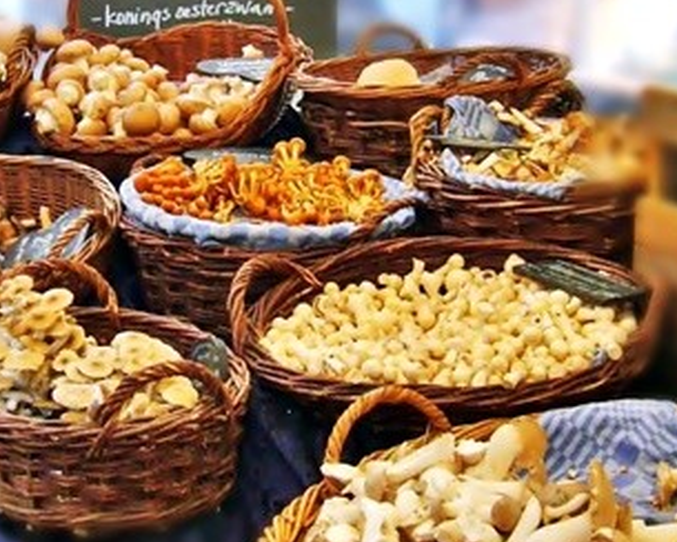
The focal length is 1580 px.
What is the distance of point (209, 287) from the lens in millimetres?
1803

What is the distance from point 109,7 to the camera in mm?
1990

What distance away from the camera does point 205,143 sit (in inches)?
77.9

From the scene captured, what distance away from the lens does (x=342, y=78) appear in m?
1.95

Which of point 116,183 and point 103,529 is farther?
point 116,183

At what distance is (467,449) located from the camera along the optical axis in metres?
1.50

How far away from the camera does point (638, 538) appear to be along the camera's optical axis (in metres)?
1.39

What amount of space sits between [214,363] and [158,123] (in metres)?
0.45

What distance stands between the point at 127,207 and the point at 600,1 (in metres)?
0.59

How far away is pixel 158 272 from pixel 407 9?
41cm

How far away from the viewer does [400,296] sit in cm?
181

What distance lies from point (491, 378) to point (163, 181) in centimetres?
47

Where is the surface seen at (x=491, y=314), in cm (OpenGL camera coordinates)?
(17, -5, -175)

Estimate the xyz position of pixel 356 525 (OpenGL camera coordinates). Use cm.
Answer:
(2, -23, -143)

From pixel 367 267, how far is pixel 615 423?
383mm

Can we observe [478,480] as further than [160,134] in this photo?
No

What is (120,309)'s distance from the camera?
5.87ft

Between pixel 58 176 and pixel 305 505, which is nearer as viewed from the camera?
pixel 305 505

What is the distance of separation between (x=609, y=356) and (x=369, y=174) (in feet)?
1.31

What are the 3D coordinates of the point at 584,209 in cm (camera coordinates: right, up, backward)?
(28, 7, -178)

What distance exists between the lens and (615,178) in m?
1.72
